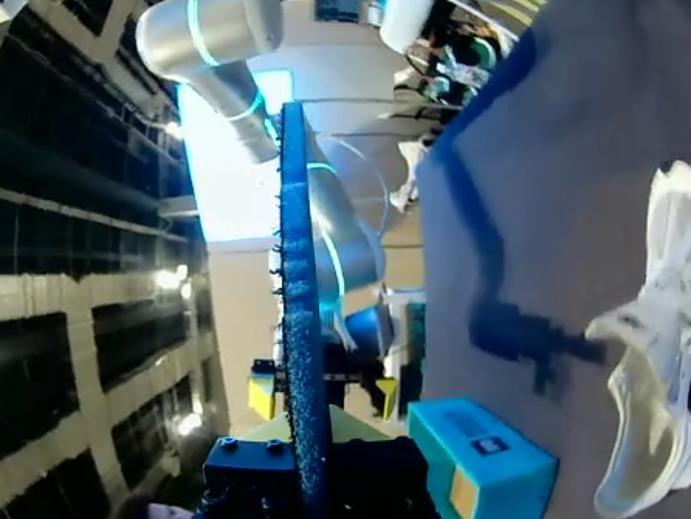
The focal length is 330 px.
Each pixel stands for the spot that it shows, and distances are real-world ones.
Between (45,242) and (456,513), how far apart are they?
430.7cm

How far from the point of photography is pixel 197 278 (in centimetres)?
565.2

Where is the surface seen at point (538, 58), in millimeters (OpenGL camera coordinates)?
(297, 306, -362)

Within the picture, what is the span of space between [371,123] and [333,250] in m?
1.919

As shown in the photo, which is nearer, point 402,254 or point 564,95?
point 564,95

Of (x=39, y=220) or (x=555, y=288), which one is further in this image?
(x=39, y=220)

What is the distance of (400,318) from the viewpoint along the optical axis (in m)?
1.725

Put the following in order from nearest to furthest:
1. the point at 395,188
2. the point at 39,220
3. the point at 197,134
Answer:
the point at 197,134 → the point at 395,188 → the point at 39,220

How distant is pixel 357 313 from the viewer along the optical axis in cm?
207.8

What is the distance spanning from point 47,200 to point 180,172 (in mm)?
2989

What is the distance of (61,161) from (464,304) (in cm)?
448.8

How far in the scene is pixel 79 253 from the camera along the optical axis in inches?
124.16

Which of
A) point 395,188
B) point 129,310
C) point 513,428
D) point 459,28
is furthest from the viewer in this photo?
point 129,310

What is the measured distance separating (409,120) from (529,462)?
2.238 metres

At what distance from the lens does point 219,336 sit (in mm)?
2403

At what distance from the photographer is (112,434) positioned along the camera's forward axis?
3154mm

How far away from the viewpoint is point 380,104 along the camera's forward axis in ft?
7.001

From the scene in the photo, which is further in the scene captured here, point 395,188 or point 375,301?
point 395,188

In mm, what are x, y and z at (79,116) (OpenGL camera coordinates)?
(-3472, 2021, -3003)

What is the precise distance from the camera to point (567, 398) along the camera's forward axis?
349mm

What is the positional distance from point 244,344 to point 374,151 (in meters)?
1.750

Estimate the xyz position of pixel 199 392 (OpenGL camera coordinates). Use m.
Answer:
(-2.857, -2.611, -5.609)

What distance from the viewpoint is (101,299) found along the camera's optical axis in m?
3.470
